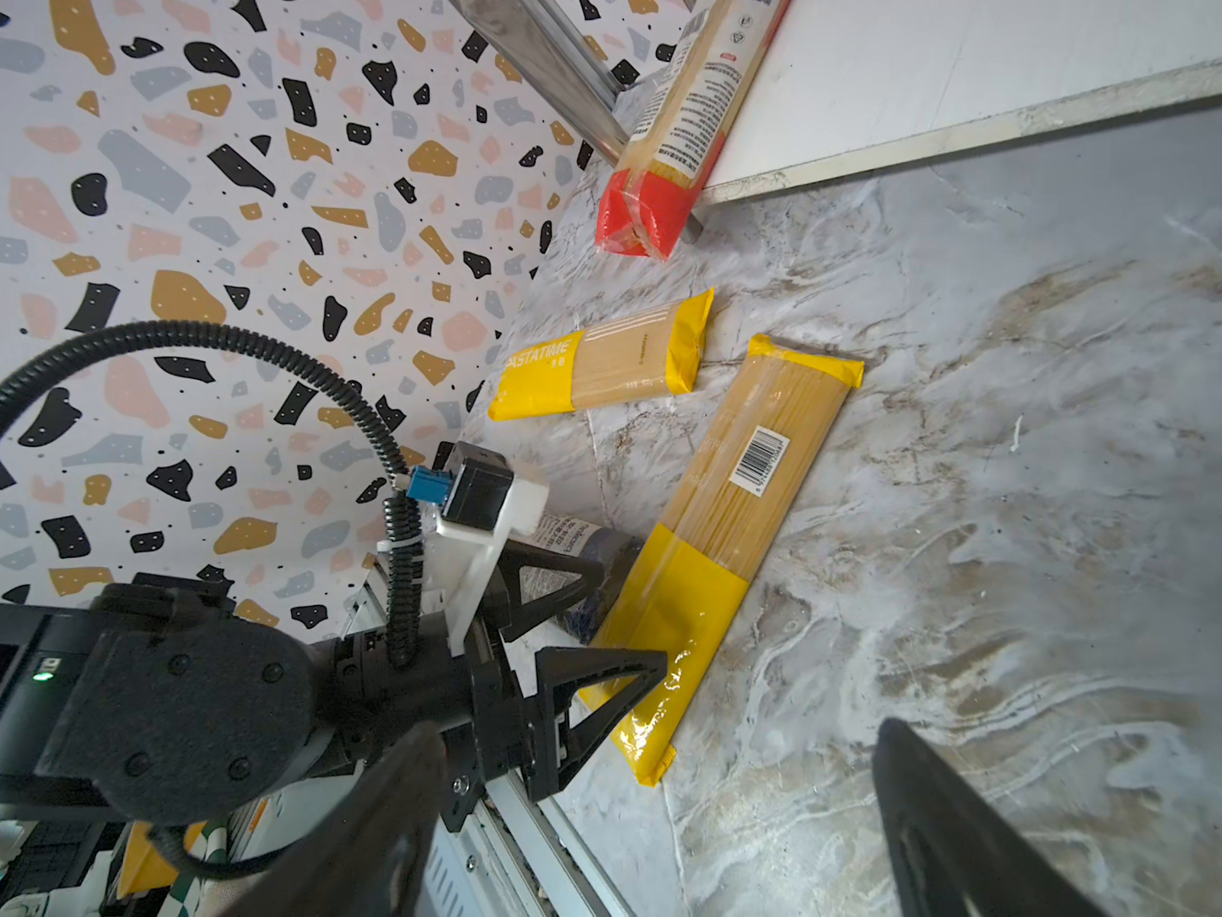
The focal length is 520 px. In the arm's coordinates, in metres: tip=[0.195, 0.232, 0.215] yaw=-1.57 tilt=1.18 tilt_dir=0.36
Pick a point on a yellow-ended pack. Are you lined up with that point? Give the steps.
Yellow-ended pack: pixel (687, 584)
Spot straight below the gripper: (952, 782)
Offset right in the image ≈ -0.116 m
Offset up in the image ≈ 0.103 m
Image right, in the arm's axes = (cos(yaw), sin(yaw)) = (cos(-1.57), sin(-1.57)) = (0.001, -1.000)
Image up, in the arm's axes = (-sin(yaw), cos(yaw)) = (1.000, 0.001)
Move = offset right × image right + offset up × image up = -0.116 × (0.001, -1.000) + 0.103 × (1.000, 0.001) = (0.103, 0.116) m
New position = tip + move = (0.195, 0.232) + (0.103, 0.116) = (0.298, 0.348) m
Distance to move = √(0.103² + 0.116²) = 0.155 m
Lined up (within 0.02 m)? 0.155 ≥ 0.02, so no
